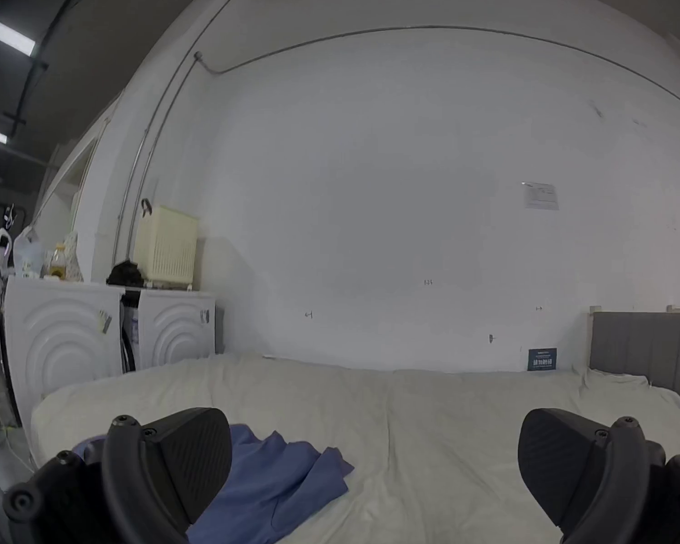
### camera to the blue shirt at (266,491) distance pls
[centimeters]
Approximately 31.6 centimeters.

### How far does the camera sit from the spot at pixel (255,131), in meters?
Approximately 1.753 meters.

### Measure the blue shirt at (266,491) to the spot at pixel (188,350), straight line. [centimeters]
Approximately 114.4 centimeters.

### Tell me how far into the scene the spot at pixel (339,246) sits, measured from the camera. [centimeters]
Approximately 141.9 centimeters.

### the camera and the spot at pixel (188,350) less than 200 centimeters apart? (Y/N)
Y.

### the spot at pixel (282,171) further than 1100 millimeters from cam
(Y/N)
Y.

